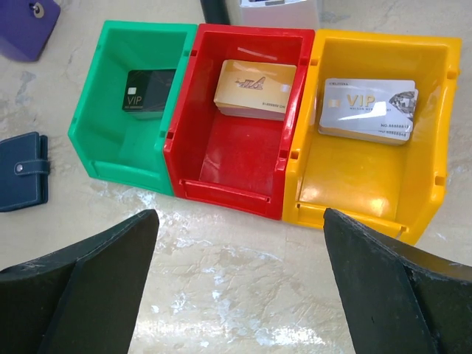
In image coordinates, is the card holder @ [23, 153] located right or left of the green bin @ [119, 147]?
left

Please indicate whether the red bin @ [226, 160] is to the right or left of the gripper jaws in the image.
left

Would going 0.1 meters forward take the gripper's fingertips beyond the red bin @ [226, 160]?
no

